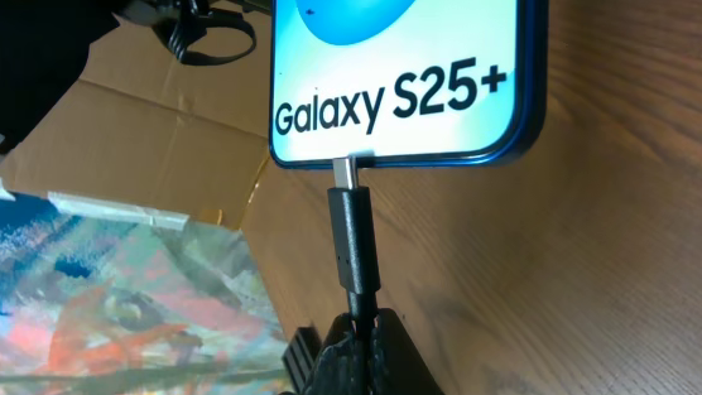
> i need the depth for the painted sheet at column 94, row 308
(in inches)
32.9
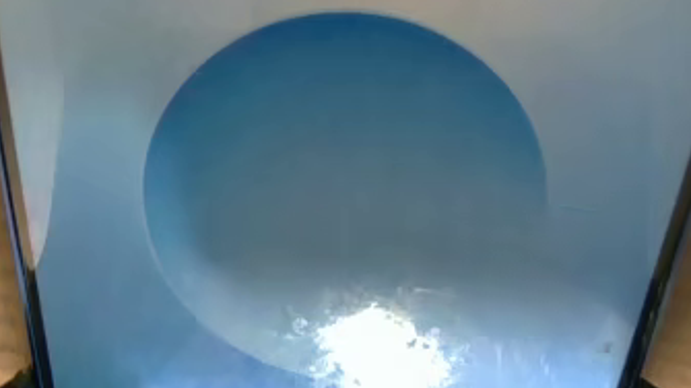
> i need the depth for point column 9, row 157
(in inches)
3.1
